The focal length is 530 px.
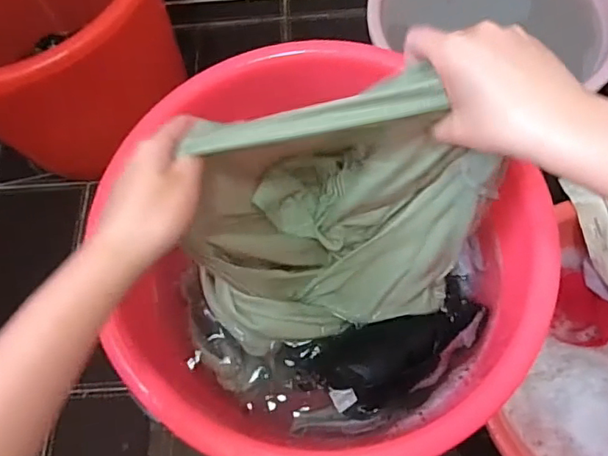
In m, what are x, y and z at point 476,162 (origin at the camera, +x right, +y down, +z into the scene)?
(0.126, -0.048, 0.380)

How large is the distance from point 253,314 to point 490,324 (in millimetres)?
205

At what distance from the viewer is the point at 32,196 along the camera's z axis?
0.902 meters

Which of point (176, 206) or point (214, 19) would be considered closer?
point (176, 206)

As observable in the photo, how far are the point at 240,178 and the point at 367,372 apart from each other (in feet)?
0.620

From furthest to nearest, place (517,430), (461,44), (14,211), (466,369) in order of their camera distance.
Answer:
(14,211)
(517,430)
(466,369)
(461,44)

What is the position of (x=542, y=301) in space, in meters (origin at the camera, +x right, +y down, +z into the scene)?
(0.176, 0.053, 0.384)

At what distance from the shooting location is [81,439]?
2.207 feet

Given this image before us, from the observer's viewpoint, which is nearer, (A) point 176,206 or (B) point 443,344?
(A) point 176,206

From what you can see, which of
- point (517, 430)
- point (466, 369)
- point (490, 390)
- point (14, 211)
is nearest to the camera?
point (490, 390)

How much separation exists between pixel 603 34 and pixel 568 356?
432 millimetres

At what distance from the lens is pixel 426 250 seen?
17.57 inches

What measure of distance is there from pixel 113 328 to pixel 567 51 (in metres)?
0.666

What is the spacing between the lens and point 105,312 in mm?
293

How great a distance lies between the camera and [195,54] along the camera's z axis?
37.57 inches

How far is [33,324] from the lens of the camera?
27.1 centimetres

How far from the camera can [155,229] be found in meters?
0.312

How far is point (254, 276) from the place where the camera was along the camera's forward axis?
1.456 feet

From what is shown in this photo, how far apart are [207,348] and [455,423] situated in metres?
0.226

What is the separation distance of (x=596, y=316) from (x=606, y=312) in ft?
0.041

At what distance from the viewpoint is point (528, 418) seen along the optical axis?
61.9 cm

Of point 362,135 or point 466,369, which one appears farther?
point 466,369

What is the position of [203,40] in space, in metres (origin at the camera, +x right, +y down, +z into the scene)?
(-0.176, -0.333, 0.949)
